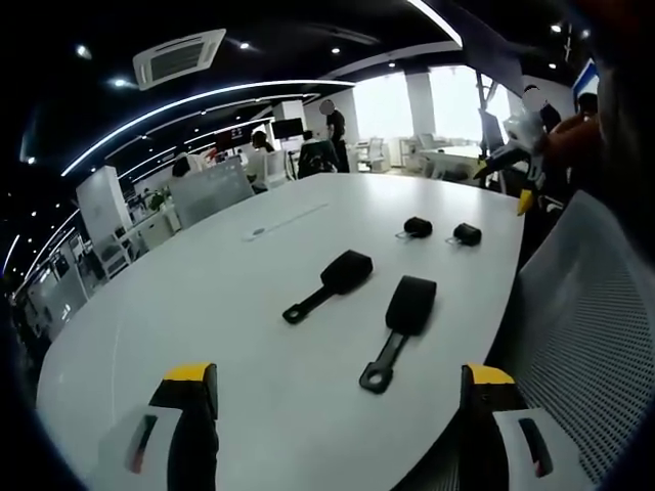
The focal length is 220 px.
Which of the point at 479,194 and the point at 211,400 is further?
the point at 479,194

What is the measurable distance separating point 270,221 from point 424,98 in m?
4.721

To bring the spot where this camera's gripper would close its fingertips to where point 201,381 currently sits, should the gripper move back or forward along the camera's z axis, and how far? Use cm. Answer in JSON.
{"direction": "back", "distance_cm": 4.3}

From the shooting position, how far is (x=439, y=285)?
0.290 meters

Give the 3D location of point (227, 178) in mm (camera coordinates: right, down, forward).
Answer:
(-621, -465, 1040)

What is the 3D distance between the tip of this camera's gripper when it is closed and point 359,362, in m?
0.114

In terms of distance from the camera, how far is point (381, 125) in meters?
4.243

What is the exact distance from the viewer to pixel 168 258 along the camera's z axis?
0.560 metres

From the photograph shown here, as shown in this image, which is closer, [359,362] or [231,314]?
[359,362]

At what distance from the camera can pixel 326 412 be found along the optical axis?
0.171 metres

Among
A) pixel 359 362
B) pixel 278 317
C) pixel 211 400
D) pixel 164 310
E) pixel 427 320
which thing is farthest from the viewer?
pixel 164 310

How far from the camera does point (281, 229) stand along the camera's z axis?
0.551 metres

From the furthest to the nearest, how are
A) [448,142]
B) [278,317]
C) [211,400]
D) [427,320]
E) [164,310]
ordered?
[448,142] → [164,310] → [278,317] → [427,320] → [211,400]

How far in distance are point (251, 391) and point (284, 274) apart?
0.716 feet

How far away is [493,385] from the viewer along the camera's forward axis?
0.223 feet

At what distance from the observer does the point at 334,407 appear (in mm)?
175

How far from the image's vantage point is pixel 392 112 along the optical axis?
391.5cm

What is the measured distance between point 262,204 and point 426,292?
75.6cm

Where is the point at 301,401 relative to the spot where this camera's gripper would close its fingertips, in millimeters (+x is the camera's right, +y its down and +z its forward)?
(-41, 83, 68)

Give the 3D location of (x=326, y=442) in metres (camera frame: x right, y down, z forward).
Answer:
(-0.010, 0.163, 0.144)

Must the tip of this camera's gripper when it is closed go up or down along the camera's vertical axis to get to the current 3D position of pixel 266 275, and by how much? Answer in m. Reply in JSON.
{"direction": "up", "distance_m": 0.032}

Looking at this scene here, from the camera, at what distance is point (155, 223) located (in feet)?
5.316

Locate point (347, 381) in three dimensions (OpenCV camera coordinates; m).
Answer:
(0.010, 0.123, 0.199)

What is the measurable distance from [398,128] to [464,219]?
4.679 m

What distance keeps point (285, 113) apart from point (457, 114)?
13.935 feet

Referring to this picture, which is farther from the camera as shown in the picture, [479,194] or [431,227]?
[479,194]

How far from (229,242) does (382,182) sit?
1.982 feet
